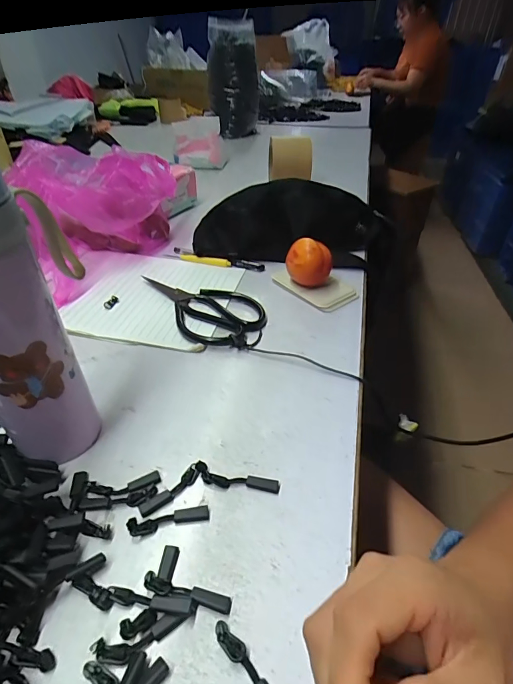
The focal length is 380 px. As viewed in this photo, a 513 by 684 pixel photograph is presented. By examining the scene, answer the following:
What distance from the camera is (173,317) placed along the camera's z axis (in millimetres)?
447

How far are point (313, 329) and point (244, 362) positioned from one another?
0.095m

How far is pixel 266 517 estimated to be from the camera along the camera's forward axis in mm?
269

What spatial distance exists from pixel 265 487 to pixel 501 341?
6.217 feet

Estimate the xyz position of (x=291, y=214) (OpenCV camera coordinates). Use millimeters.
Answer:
(53, -194, 580)

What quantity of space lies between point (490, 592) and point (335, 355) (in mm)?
246

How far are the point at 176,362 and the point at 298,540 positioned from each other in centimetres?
21.2

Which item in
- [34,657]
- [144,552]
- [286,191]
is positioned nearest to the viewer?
[34,657]

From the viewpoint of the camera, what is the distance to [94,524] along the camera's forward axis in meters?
0.258

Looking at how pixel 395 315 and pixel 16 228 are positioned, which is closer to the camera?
pixel 16 228

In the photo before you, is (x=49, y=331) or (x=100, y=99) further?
(x=100, y=99)

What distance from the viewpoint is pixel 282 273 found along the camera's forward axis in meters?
0.527

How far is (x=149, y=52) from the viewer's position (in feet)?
5.377

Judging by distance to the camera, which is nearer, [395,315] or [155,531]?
[155,531]

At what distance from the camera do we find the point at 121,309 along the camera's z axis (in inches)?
18.17

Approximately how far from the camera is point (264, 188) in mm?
561

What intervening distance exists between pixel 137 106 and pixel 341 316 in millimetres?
1423

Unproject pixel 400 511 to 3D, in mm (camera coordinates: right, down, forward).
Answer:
(163, 192, 434)

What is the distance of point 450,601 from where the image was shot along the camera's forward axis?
0.158 m

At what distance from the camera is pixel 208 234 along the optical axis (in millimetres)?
547

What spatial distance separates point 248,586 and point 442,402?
5.963 ft

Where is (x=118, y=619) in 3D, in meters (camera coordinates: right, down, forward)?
(-0.080, 0.161, 0.221)

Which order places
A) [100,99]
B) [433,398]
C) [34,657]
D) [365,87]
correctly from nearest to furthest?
[34,657] < [100,99] < [433,398] < [365,87]
